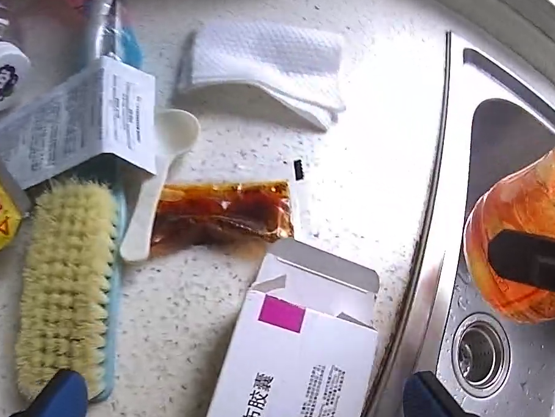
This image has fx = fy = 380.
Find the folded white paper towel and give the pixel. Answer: (266, 69)
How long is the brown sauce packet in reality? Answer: 6.2 cm
